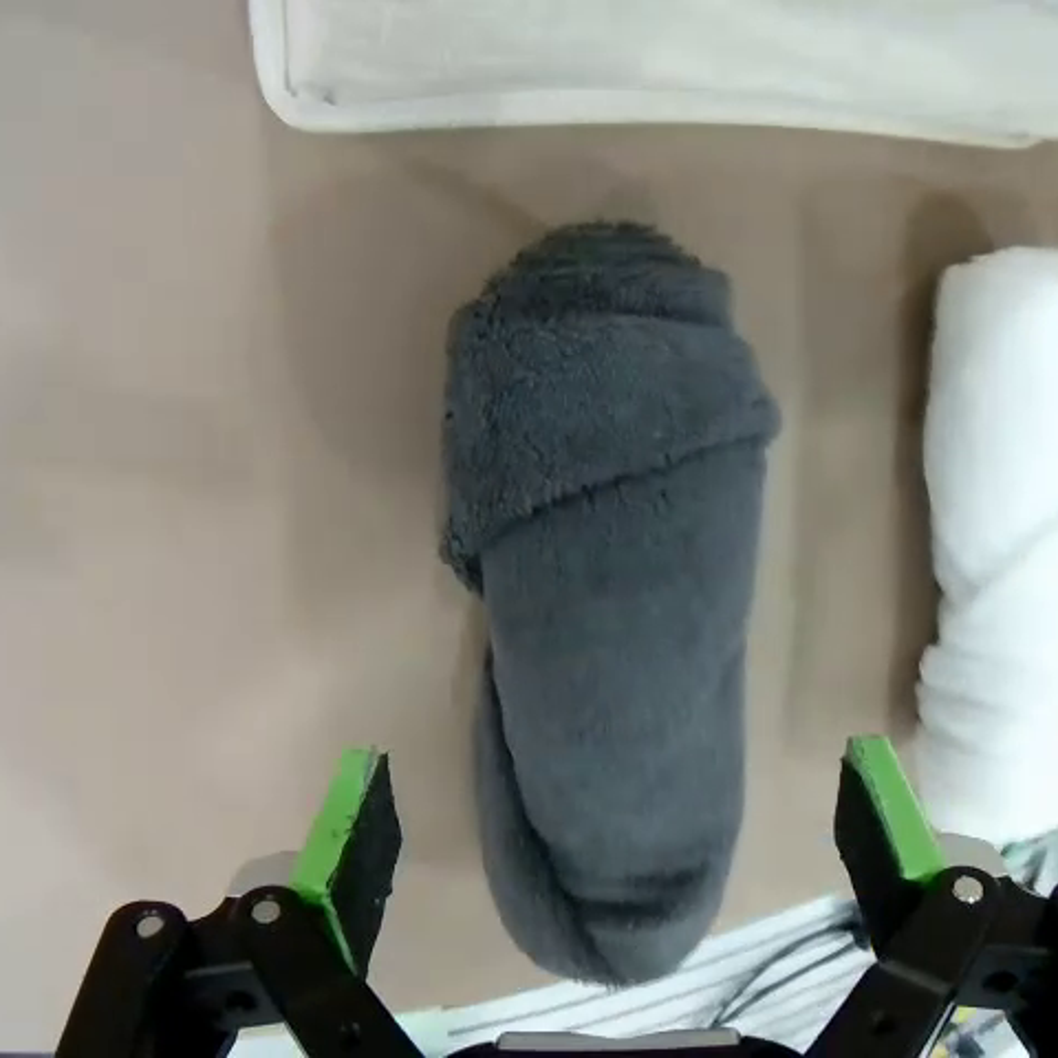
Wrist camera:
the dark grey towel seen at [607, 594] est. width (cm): 7
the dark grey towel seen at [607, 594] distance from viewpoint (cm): 18
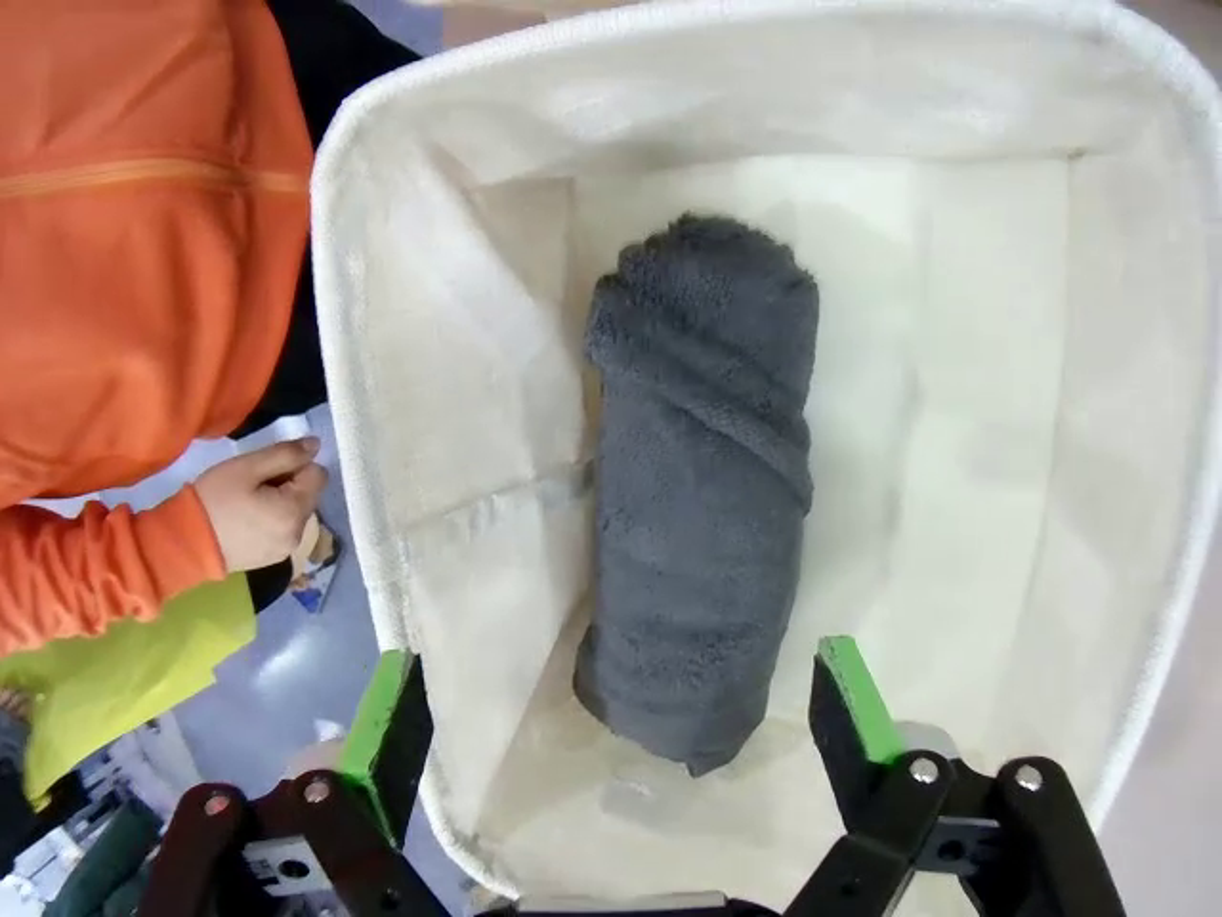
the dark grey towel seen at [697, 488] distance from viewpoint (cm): 21
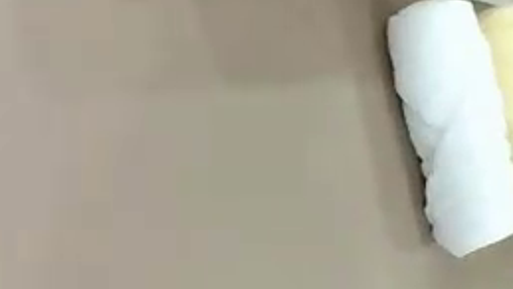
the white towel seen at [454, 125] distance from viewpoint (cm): 57
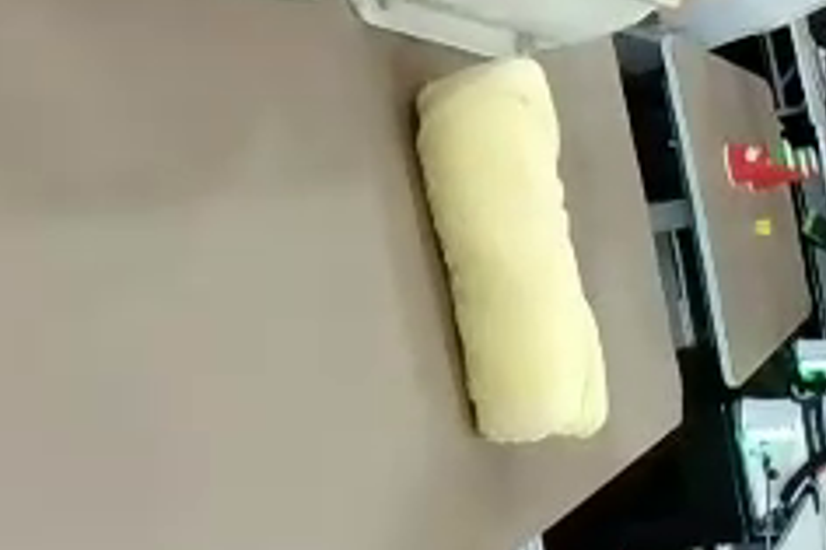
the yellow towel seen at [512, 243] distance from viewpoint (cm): 69
